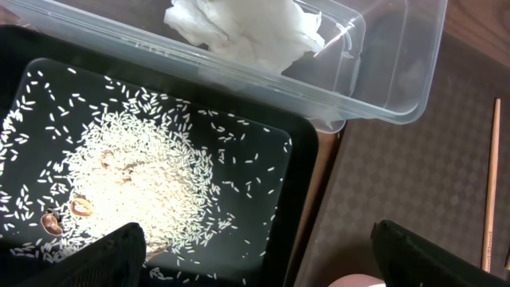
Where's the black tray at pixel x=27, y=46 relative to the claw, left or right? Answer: left
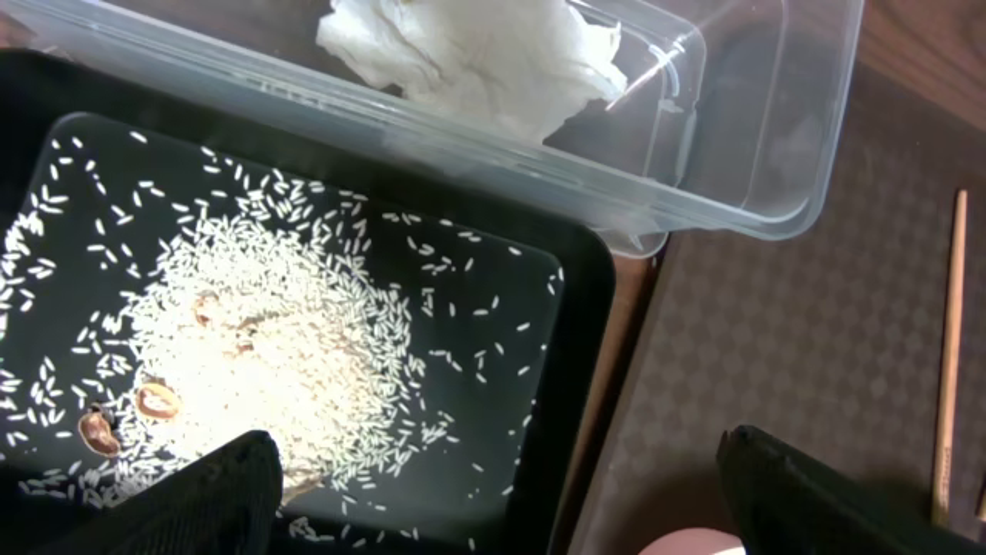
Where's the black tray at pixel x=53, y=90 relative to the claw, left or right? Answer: left
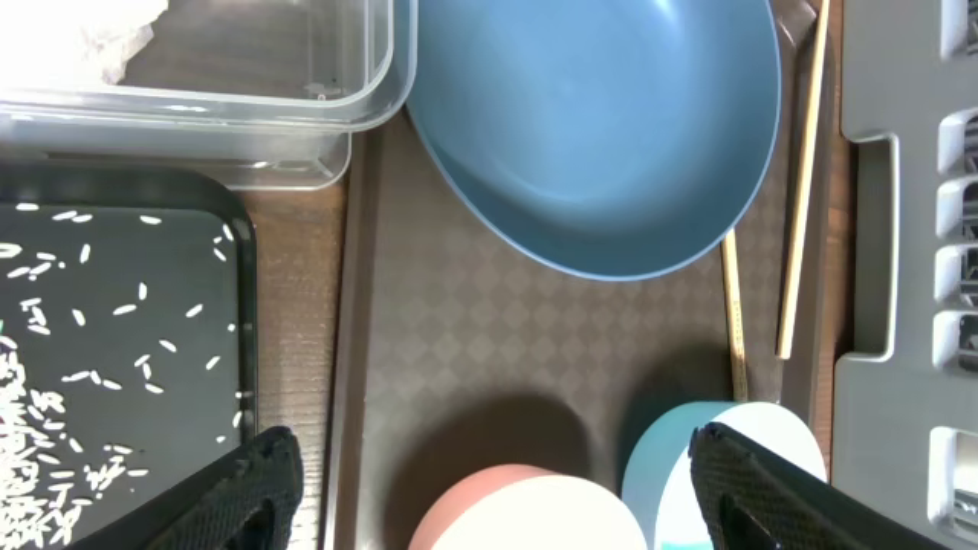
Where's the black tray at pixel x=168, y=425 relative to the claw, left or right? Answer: left
